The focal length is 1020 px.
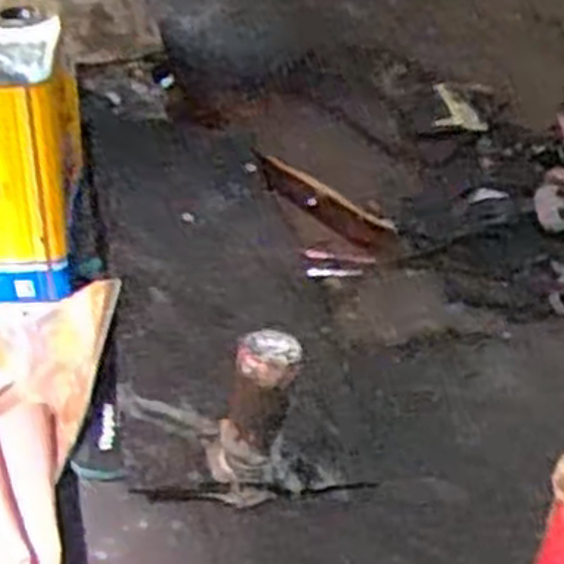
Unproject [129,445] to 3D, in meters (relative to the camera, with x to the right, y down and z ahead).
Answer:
(-0.147, 0.159, 0.974)

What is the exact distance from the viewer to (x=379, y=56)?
5.213 ft

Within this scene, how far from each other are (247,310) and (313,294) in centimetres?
10.3

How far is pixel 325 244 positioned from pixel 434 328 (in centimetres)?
18.8

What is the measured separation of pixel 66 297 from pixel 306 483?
338 mm

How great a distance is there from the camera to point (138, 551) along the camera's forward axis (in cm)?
91.0

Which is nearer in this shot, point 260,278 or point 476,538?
point 476,538

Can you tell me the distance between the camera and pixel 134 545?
2.997 feet

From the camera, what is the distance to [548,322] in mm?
1170

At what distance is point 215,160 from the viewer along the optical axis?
1413mm

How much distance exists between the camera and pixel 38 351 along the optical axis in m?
1.085

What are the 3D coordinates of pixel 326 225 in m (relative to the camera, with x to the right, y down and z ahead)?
(0.056, -0.071, 1.304)

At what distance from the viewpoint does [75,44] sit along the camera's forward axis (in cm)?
165.9

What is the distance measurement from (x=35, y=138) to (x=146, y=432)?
1.103 ft

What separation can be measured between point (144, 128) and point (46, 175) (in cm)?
37.7

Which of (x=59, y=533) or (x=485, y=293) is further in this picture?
(x=485, y=293)

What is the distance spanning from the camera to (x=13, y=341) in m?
1.102

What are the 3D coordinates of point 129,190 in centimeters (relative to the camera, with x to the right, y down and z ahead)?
(-20.1, -12.1, 134.7)

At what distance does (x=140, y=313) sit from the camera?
1.082 m

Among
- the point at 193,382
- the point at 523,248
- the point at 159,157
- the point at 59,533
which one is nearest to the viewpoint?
the point at 59,533

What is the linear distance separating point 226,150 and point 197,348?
452 millimetres

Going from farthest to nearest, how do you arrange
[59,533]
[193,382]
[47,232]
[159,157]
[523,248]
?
[159,157] → [523,248] → [47,232] → [193,382] → [59,533]
